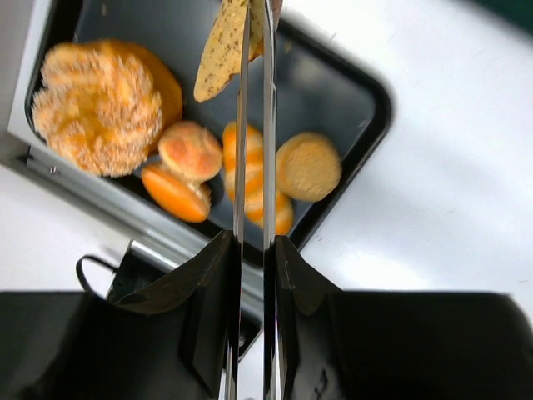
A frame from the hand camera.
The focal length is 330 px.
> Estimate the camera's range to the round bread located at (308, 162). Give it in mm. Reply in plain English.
The range from the camera to the round bread located at (308, 162) is 312 mm.
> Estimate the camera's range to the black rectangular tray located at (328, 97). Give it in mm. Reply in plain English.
The range from the camera to the black rectangular tray located at (328, 97) is 325 mm.
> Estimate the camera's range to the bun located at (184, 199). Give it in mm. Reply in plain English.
The range from the camera to the bun located at (184, 199) is 336 mm.
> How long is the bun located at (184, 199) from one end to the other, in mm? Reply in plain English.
Measured along its longest side, the bun located at (184, 199) is about 79 mm.
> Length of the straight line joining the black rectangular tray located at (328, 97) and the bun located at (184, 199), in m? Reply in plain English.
The distance of the black rectangular tray located at (328, 97) from the bun located at (184, 199) is about 0.178 m.
